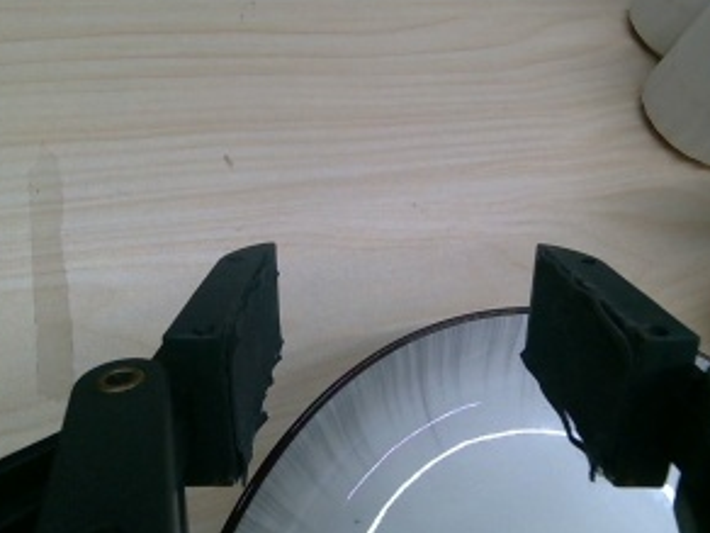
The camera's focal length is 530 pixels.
Camera-to-spot at [691, 144] range?
approx. 9.0 inches
Quick one: depth of the spot at [621, 64]?
approx. 10.2 inches
Which would the camera see as farther away: the spot at [331, 439] or the spot at [91, 81]?
the spot at [91, 81]
Tell me how far into the scene the spot at [353, 339] sits, measured from the camera.
approx. 6.7 inches
